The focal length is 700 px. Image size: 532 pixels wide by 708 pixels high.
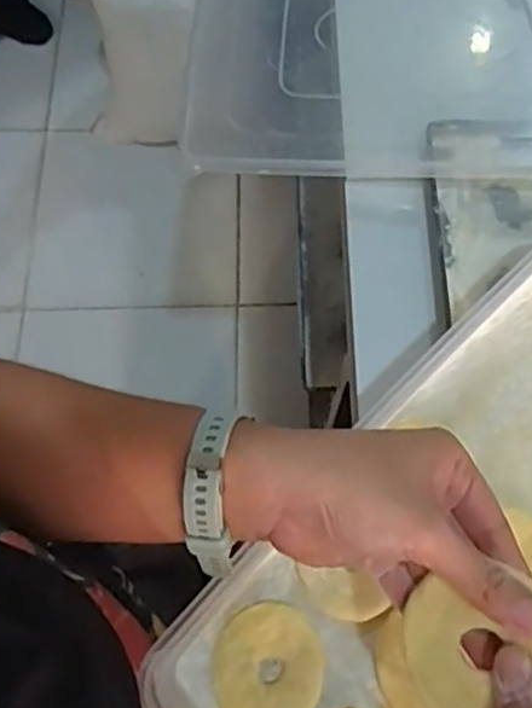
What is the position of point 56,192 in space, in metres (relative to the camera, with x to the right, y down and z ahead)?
(-0.419, -0.334, 1.430)

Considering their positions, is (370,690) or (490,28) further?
(490,28)

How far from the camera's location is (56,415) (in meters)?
0.32

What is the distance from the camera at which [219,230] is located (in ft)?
4.44

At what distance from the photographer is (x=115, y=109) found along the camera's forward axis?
145.1 centimetres

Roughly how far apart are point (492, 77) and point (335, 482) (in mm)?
383

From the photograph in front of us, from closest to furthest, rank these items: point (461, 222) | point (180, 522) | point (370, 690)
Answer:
point (180, 522), point (370, 690), point (461, 222)

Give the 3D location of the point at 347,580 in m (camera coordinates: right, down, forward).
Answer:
(0.046, 0.120, 0.398)

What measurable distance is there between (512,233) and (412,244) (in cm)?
7.3

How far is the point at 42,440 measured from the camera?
12.20 inches

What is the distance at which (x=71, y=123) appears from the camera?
145.4 cm

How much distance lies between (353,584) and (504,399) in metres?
0.14

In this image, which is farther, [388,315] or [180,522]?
[388,315]

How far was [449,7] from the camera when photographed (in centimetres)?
54.3

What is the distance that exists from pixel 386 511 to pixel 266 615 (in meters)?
0.15

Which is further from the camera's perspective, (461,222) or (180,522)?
(461,222)

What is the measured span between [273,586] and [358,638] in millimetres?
53

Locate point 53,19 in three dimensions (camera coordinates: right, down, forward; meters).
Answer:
(-0.473, -0.755, 1.538)

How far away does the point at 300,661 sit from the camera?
1.269ft

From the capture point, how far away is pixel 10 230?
144.0cm

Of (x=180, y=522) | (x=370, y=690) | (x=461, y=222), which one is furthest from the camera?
(x=461, y=222)

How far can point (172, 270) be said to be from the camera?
1.36 meters

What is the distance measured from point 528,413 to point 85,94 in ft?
4.28
